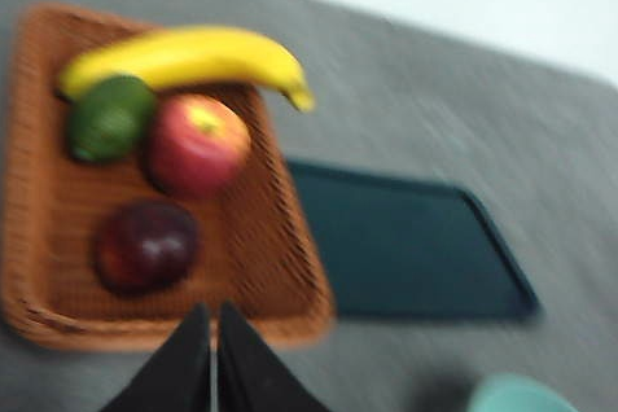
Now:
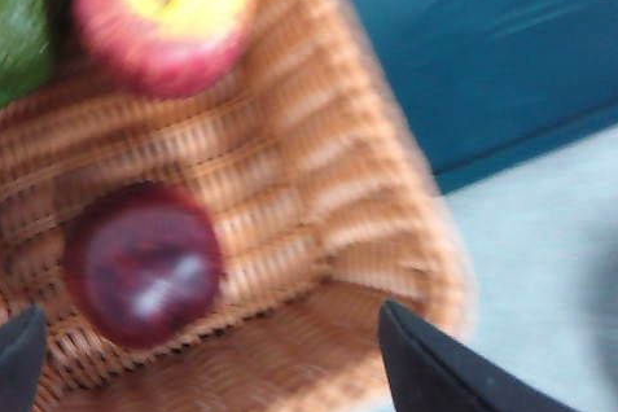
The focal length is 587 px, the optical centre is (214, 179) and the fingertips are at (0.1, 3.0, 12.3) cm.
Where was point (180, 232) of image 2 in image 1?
[178, 221]
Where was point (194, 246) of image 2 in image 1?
[184, 232]
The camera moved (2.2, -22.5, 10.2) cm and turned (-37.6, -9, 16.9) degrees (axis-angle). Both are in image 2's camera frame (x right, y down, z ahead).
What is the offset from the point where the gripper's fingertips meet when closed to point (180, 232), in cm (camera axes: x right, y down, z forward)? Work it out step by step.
In image 1: (178, 221)
Lens distortion: small
Corrected for the turn = (178, 221) rotated by (37.6, 9, -16.9) degrees = (225, -209)
Shift in y = -209 − 232 = -441 px
Pixels from centre = -209 − 179 = -388 px
Depth = (focal length × move down − pixels from centre × move ahead) / shift = (587 × (-22.5) − (-388) × 10.2) / (-441) = (-13207.5 − (-3957.6)) / (-441) = -9249.9 / (-441) = 21.0 cm
Right of the camera = (x − centre x) × depth / focal length = (180 − 214) × 21.0 / 587 = -1.2 cm
Down from the camera = (y − centre y) × depth / focal length = (232 − 179) × 21.0 / 587 = 1.9 cm
Offset = (right, down, depth) − fingertips = (-1.2, 1.9, 21.0) − (0.1, 3.0, 12.3) = (-1.3, -1.1, 8.7) cm
Between the fingers? no
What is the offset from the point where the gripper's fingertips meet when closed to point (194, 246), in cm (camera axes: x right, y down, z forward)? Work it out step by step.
In image 1: (184, 232)
Lens distortion: small
Corrected for the turn = (184, 232) rotated by (37.6, 9, -16.9) degrees = (236, -196)
Shift in y = -196 − 246 = -442 px
Pixels from centre = -196 − 179 = -375 px
Depth = (focal length × move down − pixels from centre × move ahead) / shift = (587 × (-22.5) − (-375) × 10.2) / (-442) = (-13207.5 − (-3825)) / (-442) = -9382.5 / (-442) = 21.2 cm
Right of the camera = (x − centre x) × depth / focal length = (194 − 214) × 21.2 / 587 = -0.7 cm
Down from the camera = (y − centre y) × depth / focal length = (246 − 179) × 21.2 / 587 = 2.4 cm
Offset = (right, down, depth) − fingertips = (-0.7, 2.4, 21.2) − (0.1, 3.0, 12.3) = (-0.8, -0.6, 8.9) cm
Between the fingers? no
